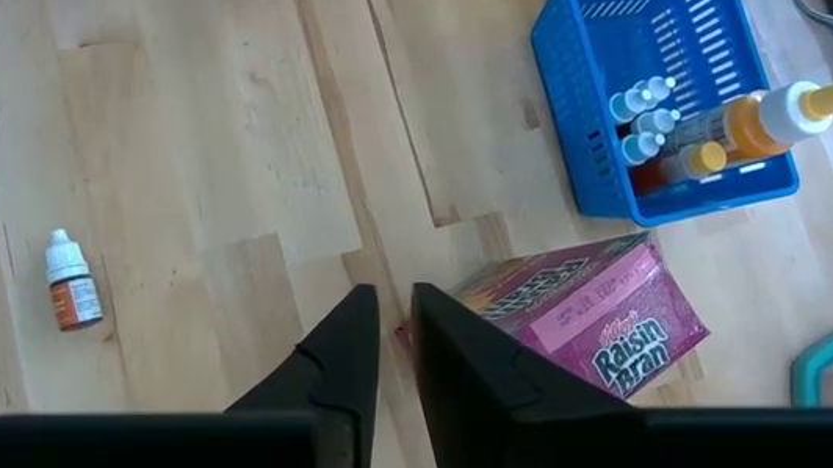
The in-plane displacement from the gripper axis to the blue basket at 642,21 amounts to 18 cm right and 6 cm up.
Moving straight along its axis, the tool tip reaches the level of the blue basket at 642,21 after 27 cm.
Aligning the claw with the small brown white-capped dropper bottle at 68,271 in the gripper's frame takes 14 cm left and 5 cm down.
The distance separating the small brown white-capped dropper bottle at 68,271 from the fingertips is 19 cm.
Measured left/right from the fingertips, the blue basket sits 18 cm right.
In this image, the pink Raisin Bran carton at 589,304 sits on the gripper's right.
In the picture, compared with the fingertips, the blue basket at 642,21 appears higher.
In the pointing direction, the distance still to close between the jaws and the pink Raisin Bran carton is 5 cm.
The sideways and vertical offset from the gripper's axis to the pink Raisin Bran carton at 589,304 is 7 cm right and 3 cm down.
